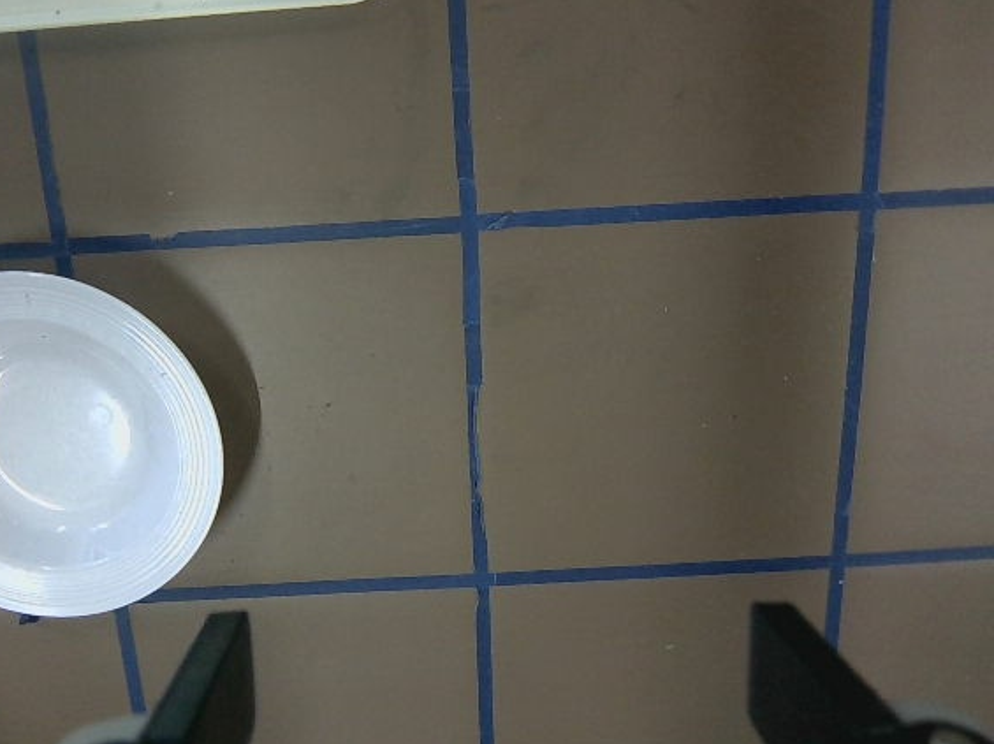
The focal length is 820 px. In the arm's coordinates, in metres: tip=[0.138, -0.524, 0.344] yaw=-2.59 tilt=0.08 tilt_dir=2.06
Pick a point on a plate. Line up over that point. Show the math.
Plate: at (46, 452)
Spot straight below the gripper: (457, 316)
Offset right in the picture ≈ -0.260 m
Offset up in the picture ≈ -0.082 m
Picture right, in the arm's axes = (cos(yaw), sin(yaw)) = (cos(-2.59), sin(-2.59)) = (-0.852, -0.524)
Picture up, in the arm's axes = (-sin(yaw), cos(yaw)) = (0.524, -0.852)
Move = offset right × picture right + offset up × picture up = -0.260 × (-0.852, -0.524) + (-0.082) × (0.524, -0.852) = (0.179, 0.206) m
Target = tip + move = (0.138, -0.524) + (0.179, 0.206) = (0.317, -0.318) m
Length of the move = √(0.179² + 0.206²) = 0.273 m
Lined up to begin with (within 0.02 m)? 0.273 ≥ 0.02, so no
